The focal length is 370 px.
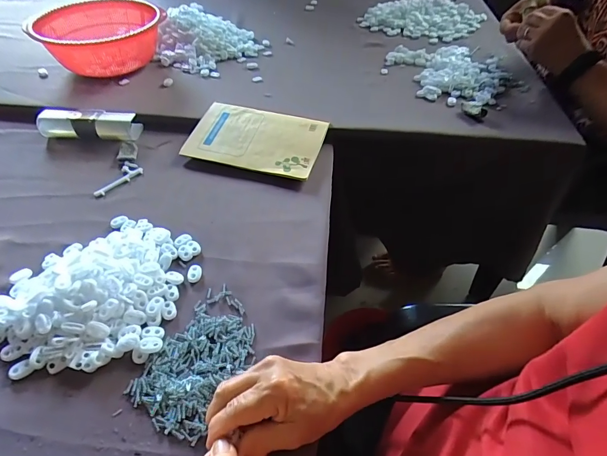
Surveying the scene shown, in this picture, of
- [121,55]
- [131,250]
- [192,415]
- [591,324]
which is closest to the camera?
[591,324]

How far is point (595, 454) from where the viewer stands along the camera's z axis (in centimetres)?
20.4

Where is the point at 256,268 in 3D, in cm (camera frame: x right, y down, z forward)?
(-5.6, 4.9, 44.4)

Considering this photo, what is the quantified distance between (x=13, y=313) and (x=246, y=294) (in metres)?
0.24

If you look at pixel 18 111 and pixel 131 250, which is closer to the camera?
pixel 131 250

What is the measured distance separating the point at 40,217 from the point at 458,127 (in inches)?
25.59

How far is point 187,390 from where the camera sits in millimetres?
338

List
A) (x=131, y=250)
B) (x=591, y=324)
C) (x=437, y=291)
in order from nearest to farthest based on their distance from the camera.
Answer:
1. (x=591, y=324)
2. (x=131, y=250)
3. (x=437, y=291)

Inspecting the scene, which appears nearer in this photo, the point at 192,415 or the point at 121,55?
the point at 192,415

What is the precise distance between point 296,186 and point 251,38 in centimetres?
53.5

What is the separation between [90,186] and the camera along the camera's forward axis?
54.7 cm

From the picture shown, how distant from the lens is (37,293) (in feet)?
1.27

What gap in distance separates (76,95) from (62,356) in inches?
21.96

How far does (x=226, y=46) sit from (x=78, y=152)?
16.18 inches

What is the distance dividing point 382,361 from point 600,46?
75.3 centimetres

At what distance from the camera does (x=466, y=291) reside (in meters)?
1.04

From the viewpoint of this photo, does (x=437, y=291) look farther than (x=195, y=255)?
Yes

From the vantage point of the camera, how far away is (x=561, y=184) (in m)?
0.73

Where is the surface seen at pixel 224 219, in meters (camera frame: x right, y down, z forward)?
(-0.109, -0.012, 0.510)

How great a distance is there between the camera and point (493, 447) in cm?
27.4

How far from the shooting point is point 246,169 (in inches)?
22.09

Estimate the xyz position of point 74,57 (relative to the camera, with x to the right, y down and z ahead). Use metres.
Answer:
(-0.436, -0.324, 0.702)

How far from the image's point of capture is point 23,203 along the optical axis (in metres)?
0.52
